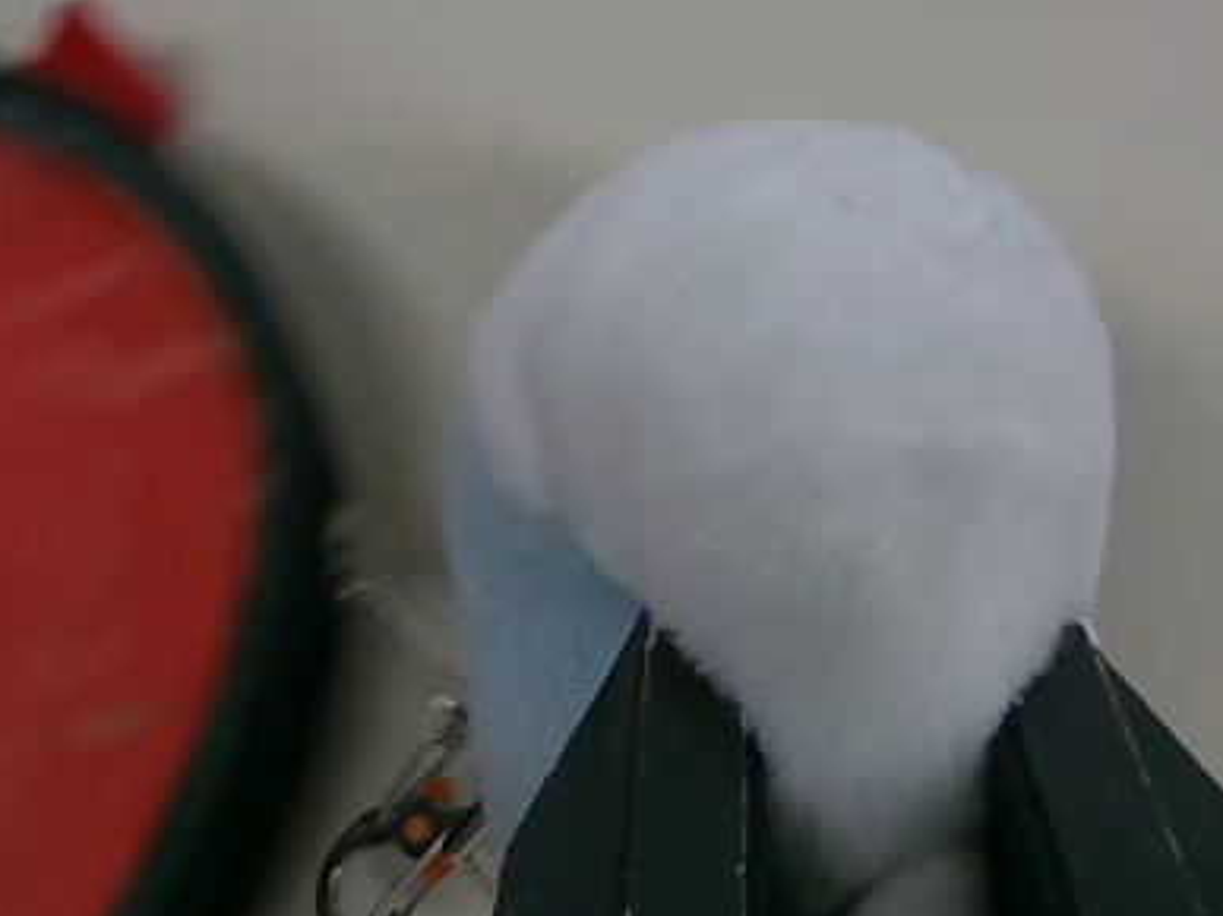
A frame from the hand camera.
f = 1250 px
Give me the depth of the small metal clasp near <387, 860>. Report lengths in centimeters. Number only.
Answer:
15.8
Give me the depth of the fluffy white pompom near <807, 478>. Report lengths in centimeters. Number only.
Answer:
6.8
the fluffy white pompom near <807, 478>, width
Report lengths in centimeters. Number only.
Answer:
4.3
